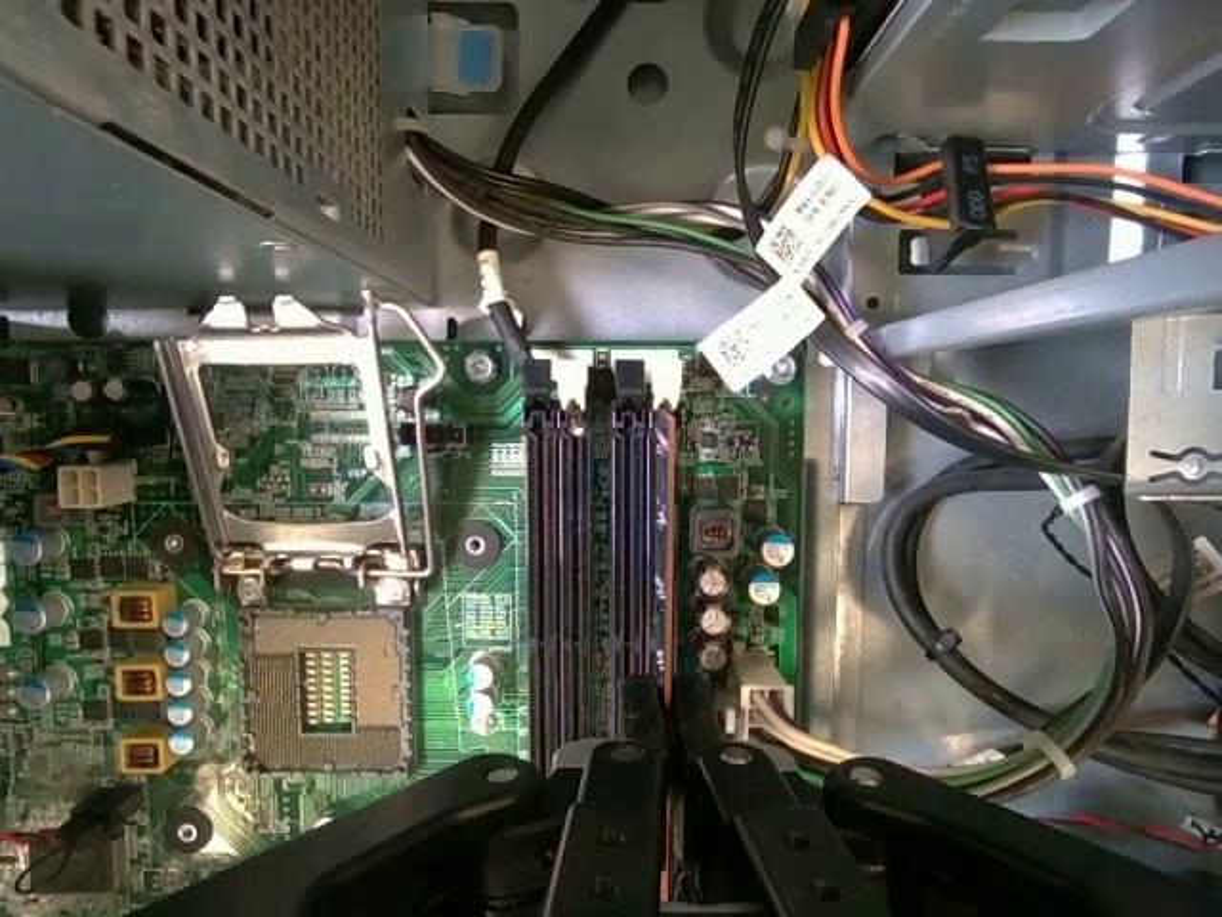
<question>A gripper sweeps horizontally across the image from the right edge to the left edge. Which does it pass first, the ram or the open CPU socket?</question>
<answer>The ram.</answer>
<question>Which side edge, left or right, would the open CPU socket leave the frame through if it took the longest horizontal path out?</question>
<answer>Right.</answer>
